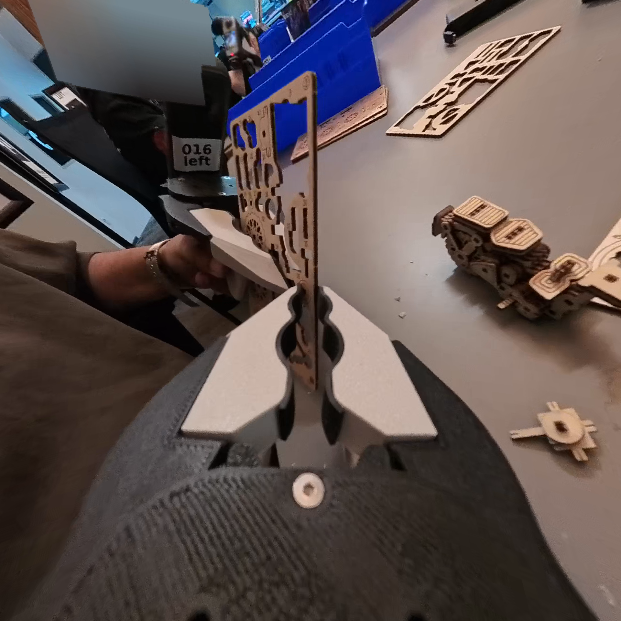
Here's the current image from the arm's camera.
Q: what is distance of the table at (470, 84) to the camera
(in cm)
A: Maybe 29.8 cm.
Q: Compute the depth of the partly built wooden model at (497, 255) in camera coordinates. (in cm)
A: 13.7 cm from the camera.
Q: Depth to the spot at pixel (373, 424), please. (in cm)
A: Around 6.6 cm.
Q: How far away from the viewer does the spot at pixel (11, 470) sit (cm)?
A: Looks like 14.8 cm.
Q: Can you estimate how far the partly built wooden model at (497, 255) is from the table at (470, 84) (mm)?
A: That's roughly 293 mm.
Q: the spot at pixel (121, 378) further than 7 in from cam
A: yes
